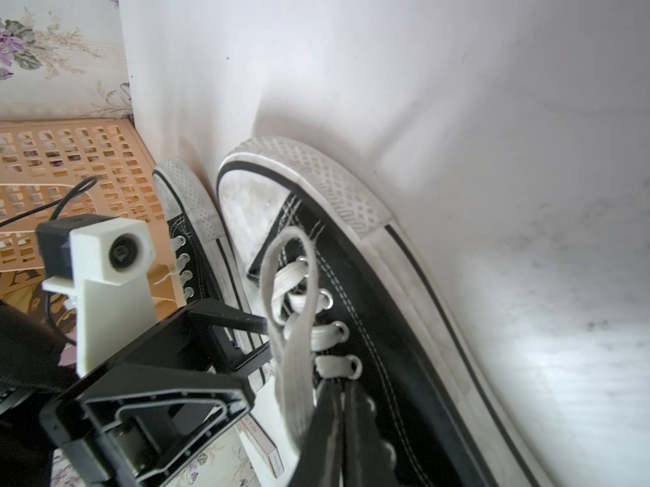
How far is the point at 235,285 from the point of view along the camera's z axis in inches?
11.54

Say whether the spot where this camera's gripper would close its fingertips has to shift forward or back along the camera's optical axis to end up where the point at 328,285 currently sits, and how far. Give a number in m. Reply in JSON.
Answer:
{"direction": "forward", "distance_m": 0.026}

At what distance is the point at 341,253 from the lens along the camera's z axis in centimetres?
10.8

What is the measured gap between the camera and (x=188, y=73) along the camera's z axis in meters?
0.230

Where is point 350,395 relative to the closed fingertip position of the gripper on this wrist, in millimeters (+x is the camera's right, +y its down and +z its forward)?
(4, -7, -13)

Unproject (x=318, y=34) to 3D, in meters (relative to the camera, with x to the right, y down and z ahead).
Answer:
(-0.003, -0.081, 0.114)

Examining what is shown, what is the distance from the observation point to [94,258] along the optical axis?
0.511 ft

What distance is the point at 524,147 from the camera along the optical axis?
0.243ft

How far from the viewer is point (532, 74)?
0.068 metres

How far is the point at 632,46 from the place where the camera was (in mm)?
55

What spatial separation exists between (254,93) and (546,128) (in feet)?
0.481

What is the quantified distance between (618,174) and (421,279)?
0.196 ft

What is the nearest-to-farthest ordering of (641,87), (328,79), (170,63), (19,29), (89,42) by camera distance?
1. (641,87)
2. (328,79)
3. (170,63)
4. (19,29)
5. (89,42)

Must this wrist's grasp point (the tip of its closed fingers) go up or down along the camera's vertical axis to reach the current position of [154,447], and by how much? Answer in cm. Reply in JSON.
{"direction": "down", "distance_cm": 5.4}

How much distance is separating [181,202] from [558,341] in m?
0.282

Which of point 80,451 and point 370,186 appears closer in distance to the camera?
point 370,186

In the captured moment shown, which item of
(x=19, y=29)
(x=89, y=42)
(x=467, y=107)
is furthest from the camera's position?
(x=89, y=42)

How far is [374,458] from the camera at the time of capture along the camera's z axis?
6.0cm

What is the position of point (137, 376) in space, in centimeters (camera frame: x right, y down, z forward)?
(-9.9, 6.6, 15.0)

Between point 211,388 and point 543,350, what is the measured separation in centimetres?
14.7

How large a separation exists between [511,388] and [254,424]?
0.485 meters

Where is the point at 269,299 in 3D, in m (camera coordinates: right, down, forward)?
(-0.026, 0.025, 0.131)

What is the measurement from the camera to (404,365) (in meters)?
0.102

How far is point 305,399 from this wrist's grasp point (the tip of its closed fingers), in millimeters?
14

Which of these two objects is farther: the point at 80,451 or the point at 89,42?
the point at 89,42

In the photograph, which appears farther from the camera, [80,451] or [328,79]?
[80,451]
